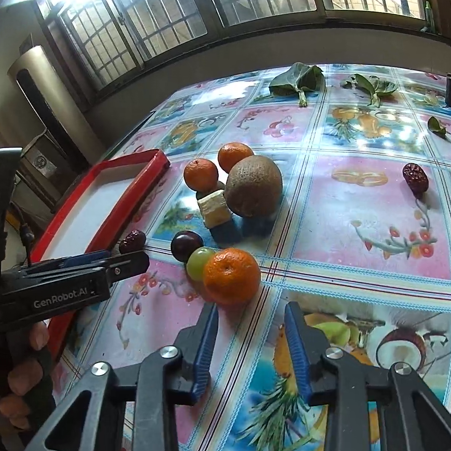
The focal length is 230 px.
1. In terms of width, is the kiwi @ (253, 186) larger than 1in?
1) No 2) Yes
2
2. Is the mandarin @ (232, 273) too wide relative to a 0.9in gripper opening?
1) Yes 2) No
1
3. With respect to the picture, does the mandarin head down or up to reach the kiwi?
1) up 2) down
1
4. Relative to the green grape @ (200, 256), how far left/right, up/down and forward/back is the kiwi @ (253, 186), using the camera's directions?
1) right by 1.5in, up by 2.0in and forward by 0.3in 2) left by 1.5in, up by 2.0in and forward by 0.3in 3) left by 1.5in, down by 2.0in and forward by 0.3in 4) right by 1.5in, down by 2.0in and forward by 0.3in
1
